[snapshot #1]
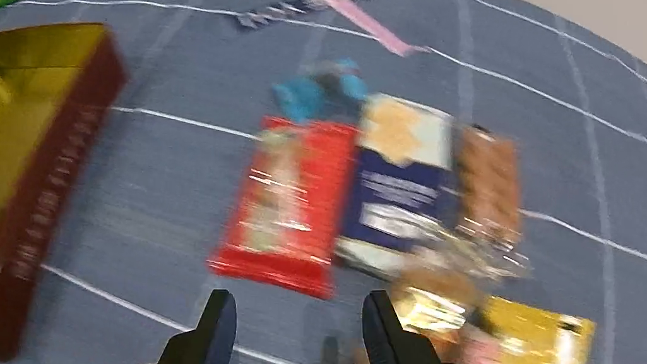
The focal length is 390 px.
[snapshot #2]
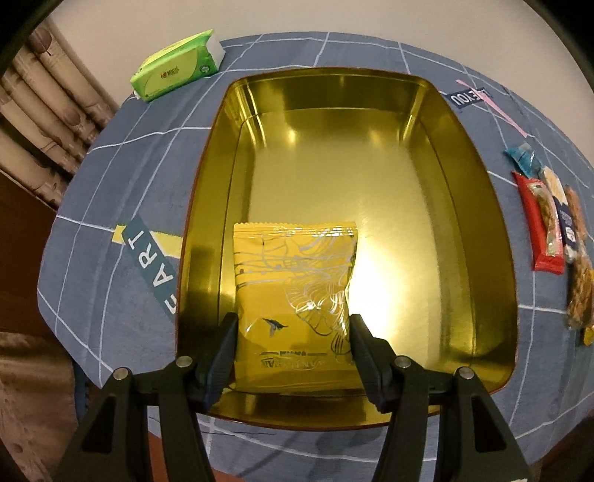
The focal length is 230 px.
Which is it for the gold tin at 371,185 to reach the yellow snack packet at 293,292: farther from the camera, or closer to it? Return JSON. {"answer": "closer"}
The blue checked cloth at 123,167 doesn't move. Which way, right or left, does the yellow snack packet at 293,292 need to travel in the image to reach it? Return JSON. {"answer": "left"}
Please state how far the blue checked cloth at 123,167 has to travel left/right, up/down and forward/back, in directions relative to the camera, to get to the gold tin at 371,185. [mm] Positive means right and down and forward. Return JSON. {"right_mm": 265, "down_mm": 56, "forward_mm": -49}
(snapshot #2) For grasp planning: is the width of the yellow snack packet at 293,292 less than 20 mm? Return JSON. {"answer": false}
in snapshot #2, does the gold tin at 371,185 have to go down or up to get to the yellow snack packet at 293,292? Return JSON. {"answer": "down"}
